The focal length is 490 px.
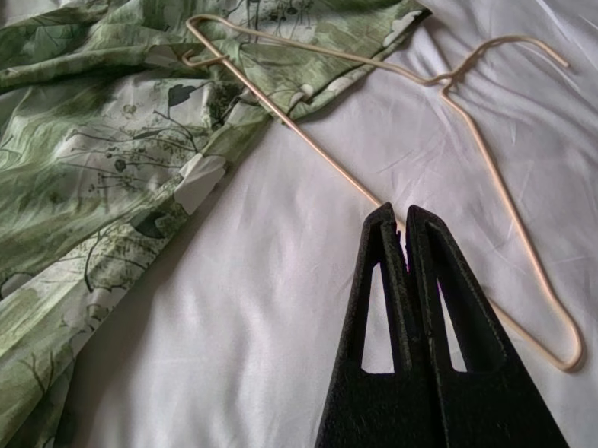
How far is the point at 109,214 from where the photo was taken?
1.085 ft

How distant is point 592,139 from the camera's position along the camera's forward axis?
12.86 inches

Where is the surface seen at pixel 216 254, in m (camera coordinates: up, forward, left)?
(-0.019, 0.312, 0.049)

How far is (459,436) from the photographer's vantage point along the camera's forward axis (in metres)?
0.066

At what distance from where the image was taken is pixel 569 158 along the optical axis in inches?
12.54

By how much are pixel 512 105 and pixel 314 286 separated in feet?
0.678

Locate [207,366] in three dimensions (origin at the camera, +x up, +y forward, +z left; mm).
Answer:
(-77, 273, 48)

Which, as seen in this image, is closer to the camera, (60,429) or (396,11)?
(60,429)

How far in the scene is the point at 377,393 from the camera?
0.075m

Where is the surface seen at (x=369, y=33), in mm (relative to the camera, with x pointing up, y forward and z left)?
(161, 414, -60)

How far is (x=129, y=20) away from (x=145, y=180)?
0.178 meters

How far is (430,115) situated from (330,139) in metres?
0.076

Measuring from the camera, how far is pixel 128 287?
0.294 metres

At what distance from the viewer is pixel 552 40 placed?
39.3 centimetres

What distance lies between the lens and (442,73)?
1.248 feet

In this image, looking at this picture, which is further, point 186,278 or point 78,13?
point 78,13

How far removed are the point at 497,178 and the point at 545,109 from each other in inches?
3.22

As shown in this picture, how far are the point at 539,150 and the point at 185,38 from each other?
30.7 cm

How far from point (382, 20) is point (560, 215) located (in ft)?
0.754

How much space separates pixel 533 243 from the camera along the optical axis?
0.935 feet
